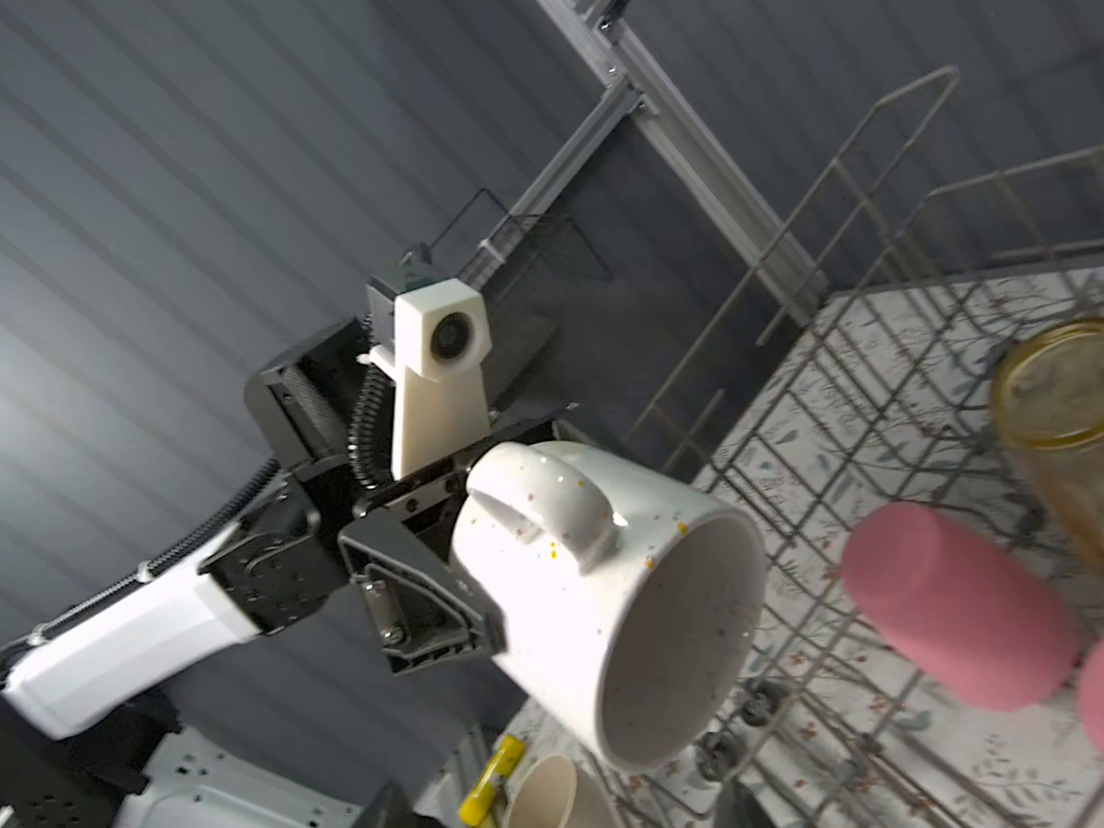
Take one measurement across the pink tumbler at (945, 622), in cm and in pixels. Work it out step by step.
Actual size ≈ 6.9 cm
Edge pixels: (915, 662), (1002, 550)
Size in pixels = √((1002 − 915)² + (662 − 550)²) = 142 px
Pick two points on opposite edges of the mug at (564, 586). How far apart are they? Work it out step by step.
Actual size ≈ 12.2 cm
Edge pixels: (453, 536), (741, 667)
Size in pixels = √((741 − 453)² + (667 − 536)²) = 316 px
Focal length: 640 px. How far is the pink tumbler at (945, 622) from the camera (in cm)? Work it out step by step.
Distance from the camera = focal length × actual size ÷ size in pixels = 640 × 6.9 ÷ 142 = 31.1 cm
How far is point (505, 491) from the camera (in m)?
0.202
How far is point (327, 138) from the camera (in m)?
0.723
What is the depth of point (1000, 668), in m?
0.328
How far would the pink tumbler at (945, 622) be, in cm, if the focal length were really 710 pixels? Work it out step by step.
Distance from the camera = focal length × actual size ÷ size in pixels = 710 × 6.9 ÷ 142 = 34.5 cm
